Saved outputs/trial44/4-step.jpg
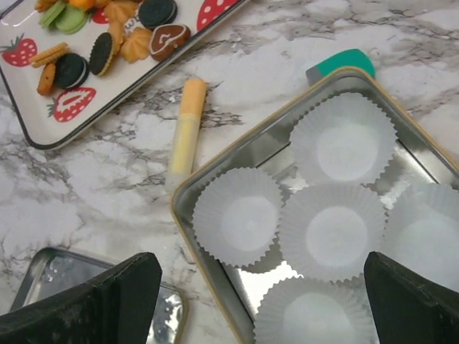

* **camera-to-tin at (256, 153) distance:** 30.8 centimeters
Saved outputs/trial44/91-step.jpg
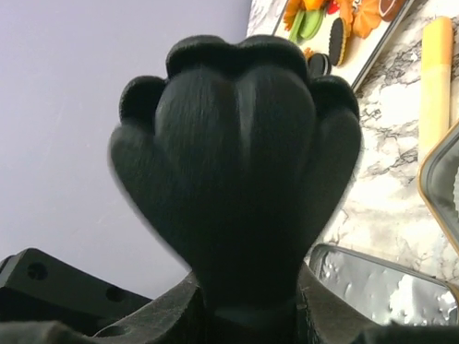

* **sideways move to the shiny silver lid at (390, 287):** Right by 10.6 centimeters
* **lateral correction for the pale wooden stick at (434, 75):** Right
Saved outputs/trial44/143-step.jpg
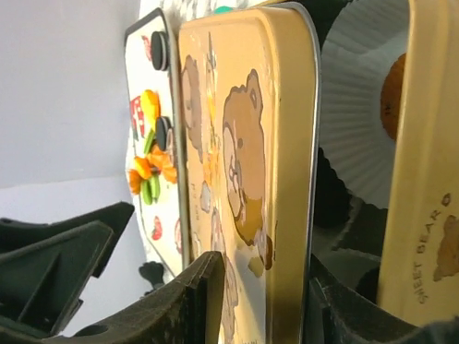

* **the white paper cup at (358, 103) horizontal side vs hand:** Right
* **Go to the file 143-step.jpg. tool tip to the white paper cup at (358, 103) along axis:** 6.5 centimeters
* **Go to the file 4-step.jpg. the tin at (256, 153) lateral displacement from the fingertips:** Left by 0.7 centimeters
